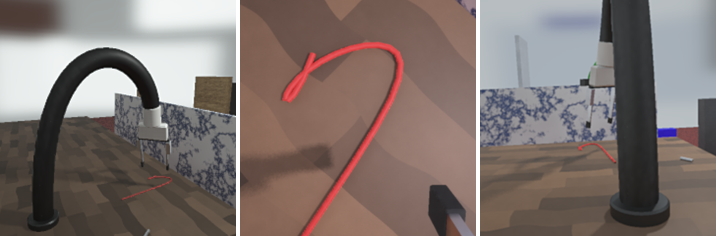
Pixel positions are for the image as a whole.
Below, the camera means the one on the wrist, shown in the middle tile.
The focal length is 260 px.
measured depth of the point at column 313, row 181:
20.5 centimetres
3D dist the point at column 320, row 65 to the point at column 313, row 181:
9.2 centimetres
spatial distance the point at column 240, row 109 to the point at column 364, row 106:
9.8 centimetres
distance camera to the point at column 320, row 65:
20.6 centimetres
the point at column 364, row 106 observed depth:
20.8 centimetres
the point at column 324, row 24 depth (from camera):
20.6 centimetres
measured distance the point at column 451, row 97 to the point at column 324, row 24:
11.9 centimetres
